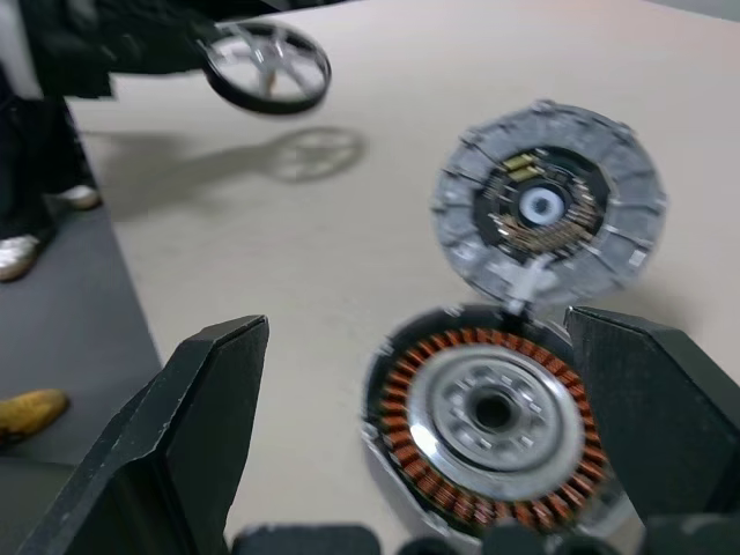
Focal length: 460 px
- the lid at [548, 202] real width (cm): 9.0
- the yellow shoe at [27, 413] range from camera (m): 0.930
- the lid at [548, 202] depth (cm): 19.2
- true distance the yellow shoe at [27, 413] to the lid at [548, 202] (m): 1.117
